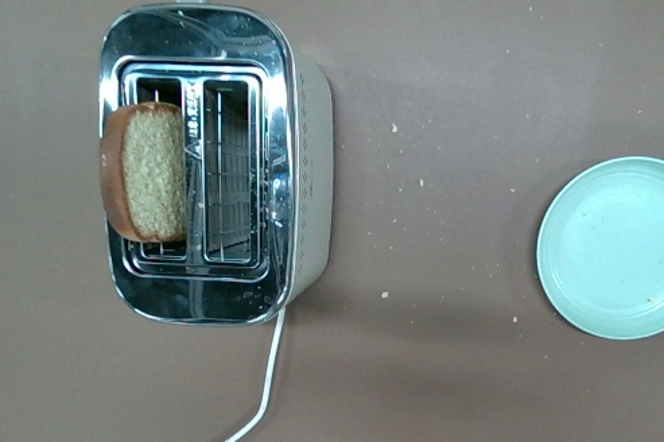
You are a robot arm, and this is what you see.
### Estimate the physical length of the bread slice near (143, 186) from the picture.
Approx. 101 millimetres.

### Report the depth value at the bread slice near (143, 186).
Approx. 379 millimetres.

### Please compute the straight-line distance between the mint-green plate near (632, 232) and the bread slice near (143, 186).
Approx. 478 millimetres.

